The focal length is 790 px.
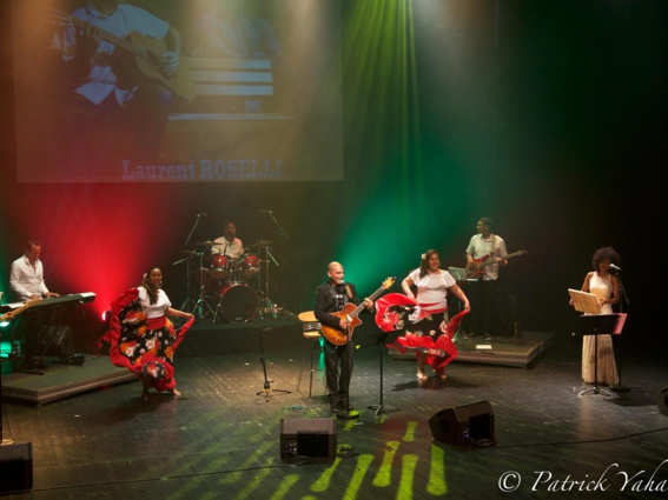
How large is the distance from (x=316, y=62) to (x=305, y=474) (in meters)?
8.22

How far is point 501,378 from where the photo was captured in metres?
9.91

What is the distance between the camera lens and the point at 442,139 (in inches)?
555

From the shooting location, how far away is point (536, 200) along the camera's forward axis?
13.8 meters

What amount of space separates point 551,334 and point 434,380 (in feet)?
9.95

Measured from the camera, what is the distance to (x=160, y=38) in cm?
1222

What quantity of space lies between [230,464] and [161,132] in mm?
6992

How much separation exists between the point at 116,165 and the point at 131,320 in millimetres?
4044

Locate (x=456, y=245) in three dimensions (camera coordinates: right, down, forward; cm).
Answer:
(222, -9, 1433)

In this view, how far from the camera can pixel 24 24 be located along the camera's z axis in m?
11.6

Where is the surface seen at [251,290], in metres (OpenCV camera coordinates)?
(-1.26, 0.61, 12.16)

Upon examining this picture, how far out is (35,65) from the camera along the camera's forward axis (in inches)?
462

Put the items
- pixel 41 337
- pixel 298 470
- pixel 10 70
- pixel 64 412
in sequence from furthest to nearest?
pixel 10 70 > pixel 41 337 > pixel 64 412 > pixel 298 470

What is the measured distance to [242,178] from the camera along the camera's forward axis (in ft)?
41.8

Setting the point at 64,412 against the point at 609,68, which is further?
the point at 609,68

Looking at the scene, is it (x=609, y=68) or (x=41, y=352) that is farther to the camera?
(x=609, y=68)

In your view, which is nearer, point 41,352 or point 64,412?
point 64,412

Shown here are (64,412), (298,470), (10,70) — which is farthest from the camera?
(10,70)

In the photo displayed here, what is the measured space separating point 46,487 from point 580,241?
997 cm

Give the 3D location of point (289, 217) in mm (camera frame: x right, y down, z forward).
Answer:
(-786, -579, 13918)

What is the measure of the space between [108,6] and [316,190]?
4543mm

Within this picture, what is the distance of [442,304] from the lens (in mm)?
9557

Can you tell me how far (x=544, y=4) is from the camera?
1319cm
